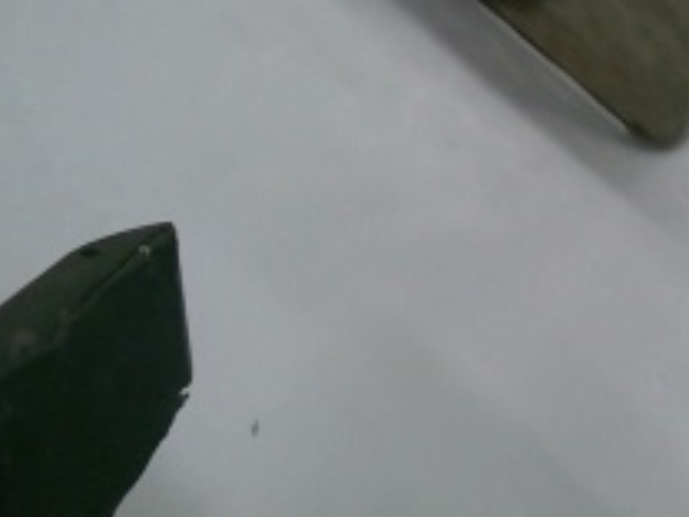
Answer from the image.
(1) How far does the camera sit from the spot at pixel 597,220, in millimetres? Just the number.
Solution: 195
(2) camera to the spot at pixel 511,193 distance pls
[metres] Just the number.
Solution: 0.200
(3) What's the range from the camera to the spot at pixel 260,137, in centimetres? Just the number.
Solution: 21.4
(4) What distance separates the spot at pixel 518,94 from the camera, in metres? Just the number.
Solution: 0.213
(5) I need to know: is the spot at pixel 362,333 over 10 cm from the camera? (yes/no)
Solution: Yes
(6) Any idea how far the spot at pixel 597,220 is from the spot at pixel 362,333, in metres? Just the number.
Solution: 0.073
